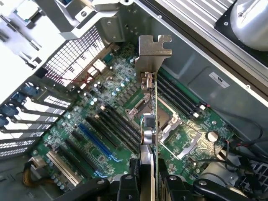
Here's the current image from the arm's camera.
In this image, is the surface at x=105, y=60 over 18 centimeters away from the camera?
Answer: yes
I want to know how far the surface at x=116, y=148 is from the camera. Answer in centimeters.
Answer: ~32.9 centimeters
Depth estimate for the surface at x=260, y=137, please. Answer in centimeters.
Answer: ~24.7 centimeters
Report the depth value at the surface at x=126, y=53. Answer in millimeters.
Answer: ~366 millimeters
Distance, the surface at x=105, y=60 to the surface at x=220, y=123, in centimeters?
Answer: ~27.4 centimeters
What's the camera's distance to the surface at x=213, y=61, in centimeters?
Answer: ~19.9 centimeters
